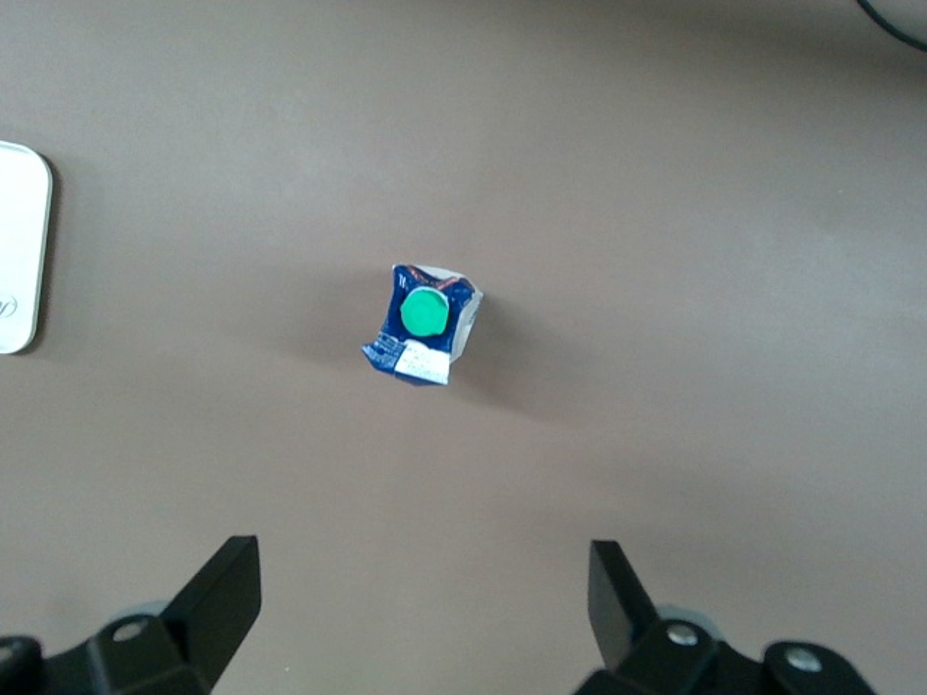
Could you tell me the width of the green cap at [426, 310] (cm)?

approximately 3.3 cm

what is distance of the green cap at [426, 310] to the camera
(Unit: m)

approximately 0.384 m

